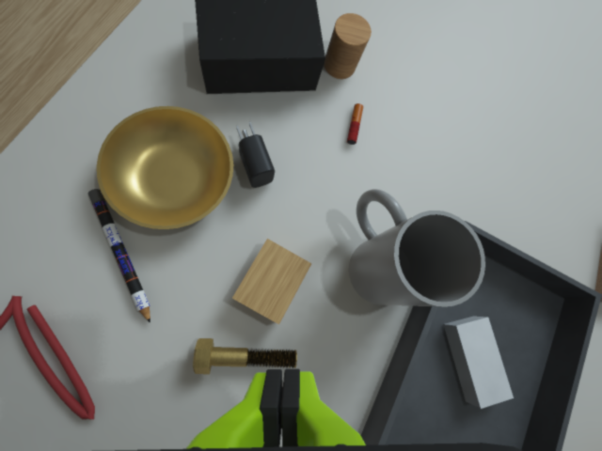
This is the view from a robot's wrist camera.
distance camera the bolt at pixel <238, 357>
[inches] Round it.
12 inches
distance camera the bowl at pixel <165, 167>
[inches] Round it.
13 inches
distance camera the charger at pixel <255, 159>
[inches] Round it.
12 inches
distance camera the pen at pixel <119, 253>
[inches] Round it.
12 inches
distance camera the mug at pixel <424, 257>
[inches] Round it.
12 inches
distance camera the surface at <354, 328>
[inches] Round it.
13 inches
